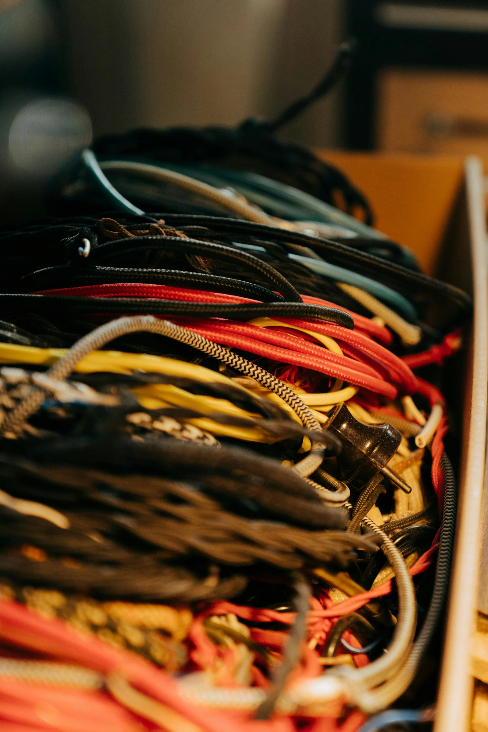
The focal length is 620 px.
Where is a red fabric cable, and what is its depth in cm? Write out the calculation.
Pixel: (223, 298)
Edge pixels: (39, 292), (410, 371)
Span in the image = √((410 - 39)² + (371 - 292)²) = 379 px
Physical span ≈ 19.3 cm
Depth = focal length × physical span / span in the image = 620 × 19.3 / 379 = 31.6 cm
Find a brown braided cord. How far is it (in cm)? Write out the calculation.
Pixel: (126, 233)
Edge pixels: (97, 227), (187, 236)
Span in the image = √((187 - 97)² + (236 - 227)²) = 90 px
Physical span ≈ 4.5 cm
Depth = focal length × physical span / span in the image = 620 × 4.5 / 90 = 31.0 cm
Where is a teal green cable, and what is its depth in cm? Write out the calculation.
Pixel: (358, 282)
Edge pixels: (288, 253), (415, 310)
Span in the image = √((415 - 288)² + (310 - 253)²) = 139 px
Physical span ≈ 8.2 cm
Depth = focal length × physical span / span in the image = 620 × 8.2 / 139 = 36.6 cm
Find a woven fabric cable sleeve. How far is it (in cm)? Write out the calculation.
Pixel: (433, 610)
Edge pixels: (387, 705), (448, 459)
Span in the image = √((448 - 387)² + (705 - 459)²) = 253 px
Physical span ≈ 10.8 cm
Depth = focal length × physical span / span in the image = 620 × 10.8 / 253 = 26.5 cm
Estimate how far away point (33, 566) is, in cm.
23.4
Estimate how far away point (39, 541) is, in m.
0.238
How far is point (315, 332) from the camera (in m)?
0.315
